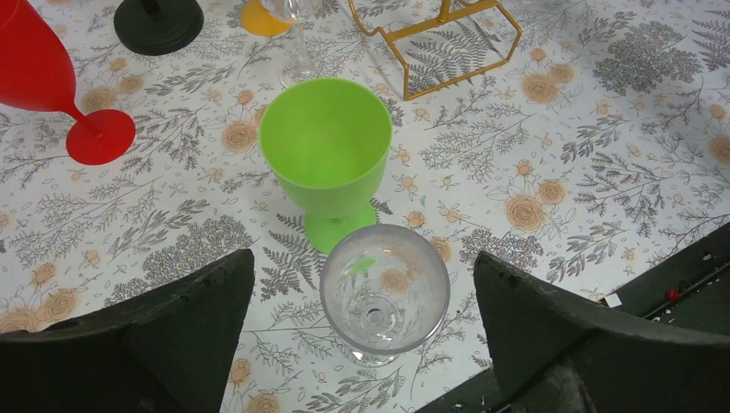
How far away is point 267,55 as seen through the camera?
0.468 meters

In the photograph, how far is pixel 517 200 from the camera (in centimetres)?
39.7

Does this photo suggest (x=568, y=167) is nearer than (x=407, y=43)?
Yes

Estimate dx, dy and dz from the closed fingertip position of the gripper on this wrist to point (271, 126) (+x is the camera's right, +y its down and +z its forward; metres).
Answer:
(-0.061, -0.074, 0.095)

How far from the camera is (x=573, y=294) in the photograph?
9.6 cm

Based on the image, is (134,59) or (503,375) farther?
(134,59)

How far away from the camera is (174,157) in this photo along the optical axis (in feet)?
1.349

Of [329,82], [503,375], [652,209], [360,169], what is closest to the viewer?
[503,375]

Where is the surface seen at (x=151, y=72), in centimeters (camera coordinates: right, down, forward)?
(-26.8, -17.1, 45.6)

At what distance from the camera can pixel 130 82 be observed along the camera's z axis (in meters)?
0.450

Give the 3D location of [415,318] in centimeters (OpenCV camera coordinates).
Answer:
(2.0, 4.4, 15.0)

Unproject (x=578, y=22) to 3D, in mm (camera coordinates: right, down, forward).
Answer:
(288, -255, 498)

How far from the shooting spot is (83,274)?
36.0 cm

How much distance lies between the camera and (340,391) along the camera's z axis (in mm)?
324

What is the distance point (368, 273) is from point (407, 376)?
21.3 centimetres

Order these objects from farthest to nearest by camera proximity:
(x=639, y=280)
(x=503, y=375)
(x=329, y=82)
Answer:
1. (x=639, y=280)
2. (x=329, y=82)
3. (x=503, y=375)

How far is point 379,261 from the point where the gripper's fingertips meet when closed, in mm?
13

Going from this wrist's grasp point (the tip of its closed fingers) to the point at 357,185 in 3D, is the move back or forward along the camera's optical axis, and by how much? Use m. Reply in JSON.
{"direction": "forward", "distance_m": 0.079}

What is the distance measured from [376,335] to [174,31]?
0.487 m

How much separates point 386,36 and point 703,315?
16.89 inches

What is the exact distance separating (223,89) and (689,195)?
0.547 meters

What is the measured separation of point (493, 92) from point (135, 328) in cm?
46.0

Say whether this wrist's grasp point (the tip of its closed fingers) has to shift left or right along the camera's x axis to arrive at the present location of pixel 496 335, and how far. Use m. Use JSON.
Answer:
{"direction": "right", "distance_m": 0.045}

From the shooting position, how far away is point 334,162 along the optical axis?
30.8 cm

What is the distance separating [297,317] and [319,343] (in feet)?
0.104

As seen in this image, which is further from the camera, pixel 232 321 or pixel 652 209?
pixel 652 209

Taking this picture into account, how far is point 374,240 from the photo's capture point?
0.525 ft
